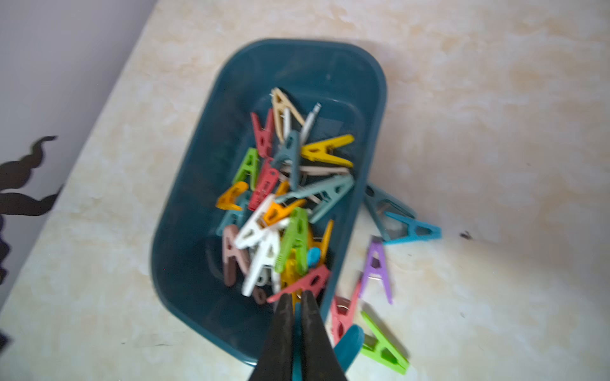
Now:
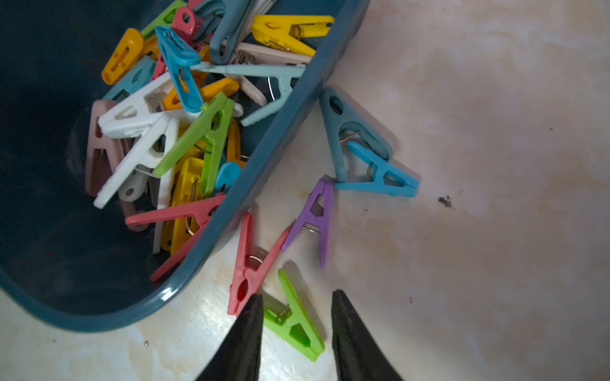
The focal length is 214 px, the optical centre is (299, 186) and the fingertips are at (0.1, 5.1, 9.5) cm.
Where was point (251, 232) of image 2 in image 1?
[334, 288]
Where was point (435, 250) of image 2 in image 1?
[469, 273]
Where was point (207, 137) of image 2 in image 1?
[297, 238]
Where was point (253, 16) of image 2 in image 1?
[300, 149]
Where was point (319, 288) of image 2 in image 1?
[392, 319]
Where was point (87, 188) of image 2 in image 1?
[226, 281]
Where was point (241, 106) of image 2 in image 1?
[310, 210]
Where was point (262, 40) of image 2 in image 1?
[309, 160]
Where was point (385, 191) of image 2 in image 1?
[419, 239]
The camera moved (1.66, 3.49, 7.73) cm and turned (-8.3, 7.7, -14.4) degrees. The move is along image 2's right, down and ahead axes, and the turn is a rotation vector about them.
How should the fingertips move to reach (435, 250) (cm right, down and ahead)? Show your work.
Same point in image 1: (469, 273)
Lens distortion: small
Corrected for the turn = (469, 273) rotated by (8.3, -7.7, 14.4) degrees = (400, 264)
Shift in x = 400 - 435 = -35 px
Pixels from centre = 400 - 299 = 101 px
Depth = (focal length · move right - pixels from centre · move ahead) / shift = (214 · 1.66 - 101 · 7.73) / (-35) = (355.24 - 780.73) / (-35) = -425.49 / (-35) = 12.2 cm
Right of the camera ≈ 7.8 cm
Down from the camera ≈ 3.4 cm
Offset = (right, down, depth) - fingertips = (7.8, 3.4, 12.2) - (0.1, 5.1, 9.5) = (7.7, -1.7, 2.7) cm
Between the fingers? no
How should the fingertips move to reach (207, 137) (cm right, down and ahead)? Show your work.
Same point in image 1: (297, 238)
Lens distortion: small, but non-square pixels can throw off triangulation
Depth by eye ≈ 12.1 cm
Right of the camera ≈ -5.2 cm
Down from the camera ≈ -2.6 cm
Offset = (right, down, depth) - fingertips = (-5.2, -2.6, 12.1) - (0.1, 5.1, 9.5) = (-5.3, -7.7, 2.6) cm
Between the fingers? no
